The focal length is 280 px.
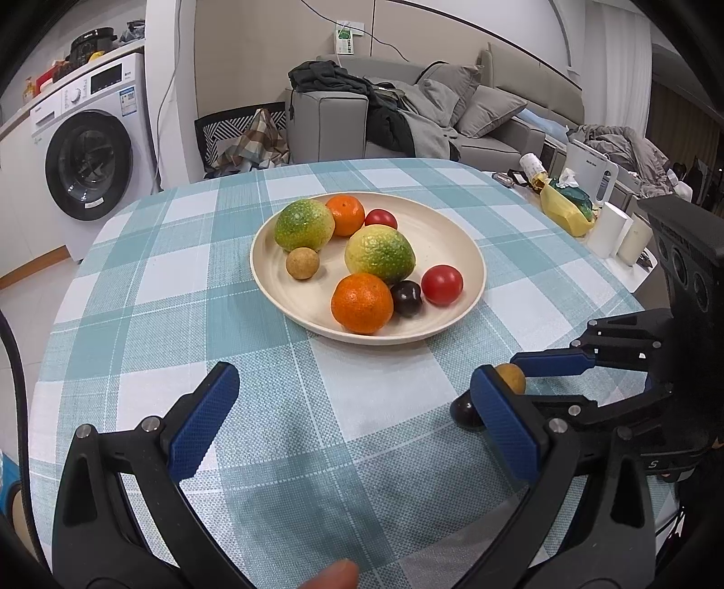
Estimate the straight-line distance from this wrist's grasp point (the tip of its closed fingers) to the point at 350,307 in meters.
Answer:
0.042

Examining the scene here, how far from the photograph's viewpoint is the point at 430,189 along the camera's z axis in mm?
395

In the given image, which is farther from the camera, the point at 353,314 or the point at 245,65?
the point at 245,65

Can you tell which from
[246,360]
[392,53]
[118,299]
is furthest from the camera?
[392,53]

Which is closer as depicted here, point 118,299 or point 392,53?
point 118,299

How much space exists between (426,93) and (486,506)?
4.800 ft

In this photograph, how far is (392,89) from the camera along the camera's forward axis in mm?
1059

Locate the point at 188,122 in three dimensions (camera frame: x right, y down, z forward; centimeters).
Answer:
(-75.2, -73.5, 94.4)

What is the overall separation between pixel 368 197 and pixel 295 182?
140 millimetres

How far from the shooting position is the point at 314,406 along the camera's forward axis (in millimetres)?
152

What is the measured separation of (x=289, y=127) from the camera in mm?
1251

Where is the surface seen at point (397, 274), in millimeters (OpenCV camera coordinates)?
(31, -7, 197)

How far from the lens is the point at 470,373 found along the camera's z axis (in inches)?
6.79

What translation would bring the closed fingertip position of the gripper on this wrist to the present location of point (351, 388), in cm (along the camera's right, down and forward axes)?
(-0.2, 3.0, 3.2)

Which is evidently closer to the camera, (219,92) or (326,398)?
(326,398)

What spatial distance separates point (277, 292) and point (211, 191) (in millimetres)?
260

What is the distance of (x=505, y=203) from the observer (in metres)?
0.391

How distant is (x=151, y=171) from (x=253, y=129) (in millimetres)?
628

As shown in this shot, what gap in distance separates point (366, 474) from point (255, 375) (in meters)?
0.091

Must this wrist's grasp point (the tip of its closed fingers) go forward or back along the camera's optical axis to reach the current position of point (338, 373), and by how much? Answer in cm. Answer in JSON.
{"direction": "forward", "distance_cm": 4.0}

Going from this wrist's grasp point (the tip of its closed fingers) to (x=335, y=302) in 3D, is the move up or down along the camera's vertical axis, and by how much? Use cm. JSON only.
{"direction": "up", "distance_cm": 2.3}

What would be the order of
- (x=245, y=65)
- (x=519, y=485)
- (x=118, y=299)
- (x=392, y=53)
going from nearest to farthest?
(x=519, y=485) → (x=118, y=299) → (x=245, y=65) → (x=392, y=53)

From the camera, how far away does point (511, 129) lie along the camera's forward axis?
125.0cm

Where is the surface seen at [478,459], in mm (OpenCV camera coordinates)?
(73, 103, 128)

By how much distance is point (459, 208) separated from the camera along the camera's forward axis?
35.4cm

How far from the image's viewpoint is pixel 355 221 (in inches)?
10.08

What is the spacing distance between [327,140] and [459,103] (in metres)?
0.798
